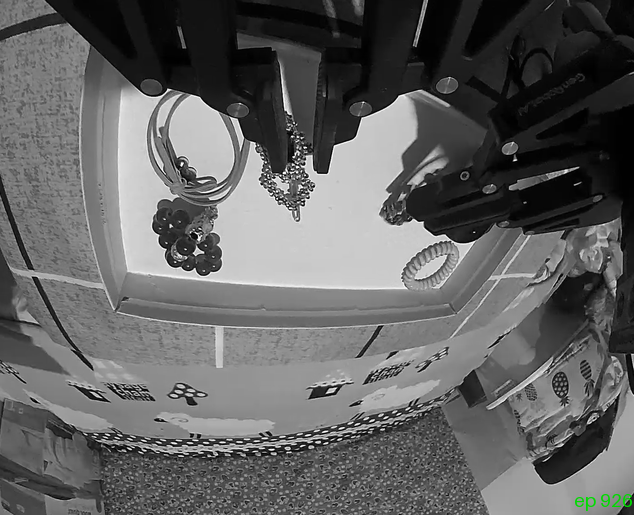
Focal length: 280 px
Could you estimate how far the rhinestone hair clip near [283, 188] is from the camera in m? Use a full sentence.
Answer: In this image, the depth of the rhinestone hair clip near [283, 188] is roughly 0.138 m.
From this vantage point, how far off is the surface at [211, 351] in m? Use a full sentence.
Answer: Judging by eye, the surface at [211, 351] is 0.234 m from the camera.
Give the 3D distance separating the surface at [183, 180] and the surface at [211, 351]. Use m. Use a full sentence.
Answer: The surface at [183, 180] and the surface at [211, 351] sit about 0.172 m from each other.
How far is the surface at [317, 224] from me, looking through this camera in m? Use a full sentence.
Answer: The camera sees the surface at [317, 224] at a depth of 0.167 m.
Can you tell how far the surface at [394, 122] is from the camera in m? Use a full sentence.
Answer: The distance from the camera to the surface at [394, 122] is 0.133 m.
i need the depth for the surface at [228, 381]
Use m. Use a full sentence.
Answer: In camera coordinates, the surface at [228, 381] has a depth of 0.451 m.
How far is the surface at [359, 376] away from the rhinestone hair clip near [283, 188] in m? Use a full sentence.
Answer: Going straight from the surface at [359, 376] to the rhinestone hair clip near [283, 188] covers 0.521 m.
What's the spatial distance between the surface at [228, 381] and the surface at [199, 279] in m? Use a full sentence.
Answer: A string stretched from the surface at [228, 381] to the surface at [199, 279] would measure 0.357 m.
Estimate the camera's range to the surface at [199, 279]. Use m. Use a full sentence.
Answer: The range from the camera to the surface at [199, 279] is 0.172 m.
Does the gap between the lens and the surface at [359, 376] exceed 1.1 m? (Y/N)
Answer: N
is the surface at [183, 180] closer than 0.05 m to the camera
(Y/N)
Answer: N
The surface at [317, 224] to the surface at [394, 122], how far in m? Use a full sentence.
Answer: Going straight from the surface at [317, 224] to the surface at [394, 122] covers 0.074 m.
